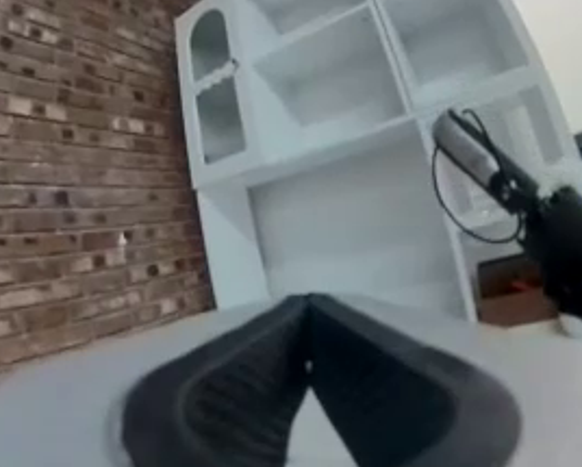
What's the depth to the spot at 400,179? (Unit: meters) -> approx. 0.925 meters
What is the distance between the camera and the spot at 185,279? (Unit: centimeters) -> approx. 104.4 centimeters
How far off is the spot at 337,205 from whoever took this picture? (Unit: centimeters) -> approx. 103.1 centimeters
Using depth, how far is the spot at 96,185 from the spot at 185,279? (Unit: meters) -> approx. 0.400 meters
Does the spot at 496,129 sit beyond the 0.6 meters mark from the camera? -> yes
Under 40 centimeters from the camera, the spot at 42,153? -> no
